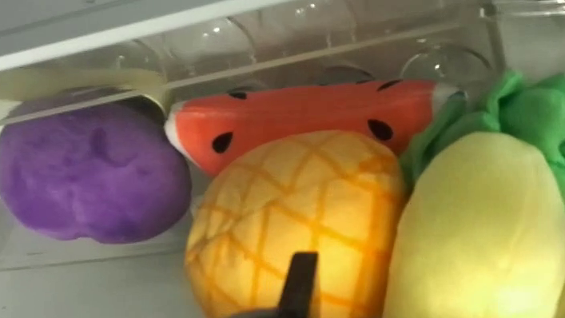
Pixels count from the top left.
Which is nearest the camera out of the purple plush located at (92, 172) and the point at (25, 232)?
The purple plush located at (92, 172) is closest.

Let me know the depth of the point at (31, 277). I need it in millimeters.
Its depth is about 408 millimeters.

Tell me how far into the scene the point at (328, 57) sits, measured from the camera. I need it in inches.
I'd estimate 10.1 inches.

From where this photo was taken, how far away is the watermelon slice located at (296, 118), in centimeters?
25.7 centimeters or so.

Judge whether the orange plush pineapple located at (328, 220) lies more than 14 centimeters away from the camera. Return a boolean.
True

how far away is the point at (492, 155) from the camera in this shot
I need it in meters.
Roughly 0.167 meters from the viewpoint.

